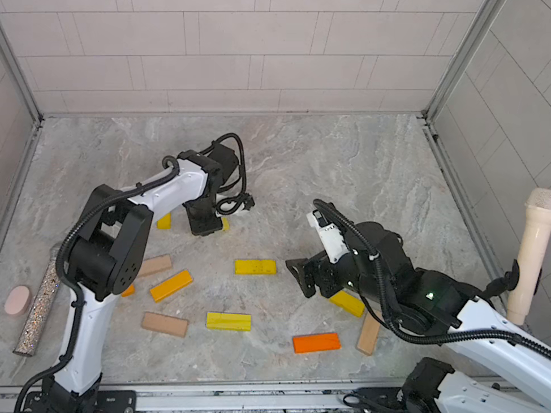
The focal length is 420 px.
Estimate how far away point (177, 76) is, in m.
1.160
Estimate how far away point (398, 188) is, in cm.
106.9
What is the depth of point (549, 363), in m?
0.459
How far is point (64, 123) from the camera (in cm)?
121.0
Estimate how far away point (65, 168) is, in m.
1.104
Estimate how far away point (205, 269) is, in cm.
92.9
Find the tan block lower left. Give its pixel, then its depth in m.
(154, 322), 0.852 m
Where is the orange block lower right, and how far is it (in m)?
(308, 342), 0.827 m
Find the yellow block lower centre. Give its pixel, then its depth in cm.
(226, 322), 84.5 cm
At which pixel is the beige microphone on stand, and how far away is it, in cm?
(543, 207), 66.1 cm
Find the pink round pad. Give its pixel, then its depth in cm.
(17, 301), 85.9 cm
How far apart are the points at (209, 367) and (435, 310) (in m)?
0.455
